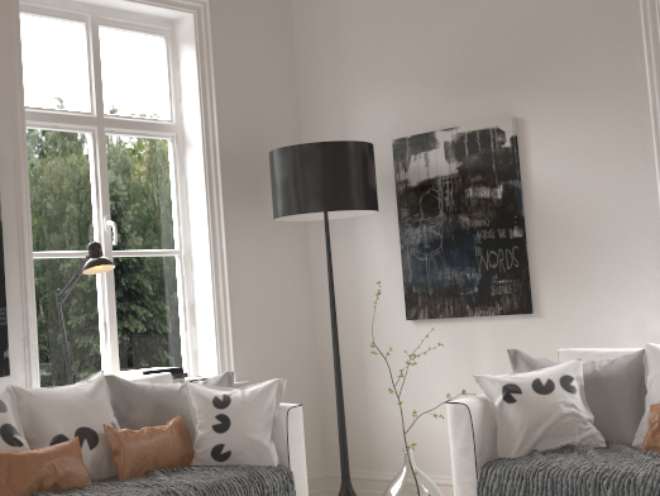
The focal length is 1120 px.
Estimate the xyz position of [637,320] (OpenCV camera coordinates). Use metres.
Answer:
(1.30, 0.31, 4.90)

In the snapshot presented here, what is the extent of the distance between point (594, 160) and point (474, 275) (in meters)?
0.78

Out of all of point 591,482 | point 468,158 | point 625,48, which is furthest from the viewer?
point 468,158

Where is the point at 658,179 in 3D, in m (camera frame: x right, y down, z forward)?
(1.37, -0.29, 4.83)

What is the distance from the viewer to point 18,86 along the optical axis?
468cm

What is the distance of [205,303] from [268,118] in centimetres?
106

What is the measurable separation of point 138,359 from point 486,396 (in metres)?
1.86

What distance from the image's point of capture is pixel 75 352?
5.05 metres

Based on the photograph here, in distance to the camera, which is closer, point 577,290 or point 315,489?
point 577,290

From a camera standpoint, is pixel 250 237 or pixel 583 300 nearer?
pixel 583 300

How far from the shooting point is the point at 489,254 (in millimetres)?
5311

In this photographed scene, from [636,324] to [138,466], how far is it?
2211mm

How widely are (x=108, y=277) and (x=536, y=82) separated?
217 centimetres

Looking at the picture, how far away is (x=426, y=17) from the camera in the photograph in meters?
5.56

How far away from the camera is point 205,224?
5.54 metres

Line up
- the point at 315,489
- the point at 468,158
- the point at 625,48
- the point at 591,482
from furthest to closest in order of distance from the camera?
the point at 315,489 → the point at 468,158 → the point at 625,48 → the point at 591,482

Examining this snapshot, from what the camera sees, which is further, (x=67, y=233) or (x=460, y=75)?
(x=460, y=75)

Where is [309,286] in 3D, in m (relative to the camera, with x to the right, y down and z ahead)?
(-0.11, 0.21, 6.03)

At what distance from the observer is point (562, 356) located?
455 centimetres

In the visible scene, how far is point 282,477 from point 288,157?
1.56 m

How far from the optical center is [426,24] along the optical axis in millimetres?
5563

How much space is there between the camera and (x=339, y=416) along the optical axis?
528cm

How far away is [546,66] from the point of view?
16.9ft
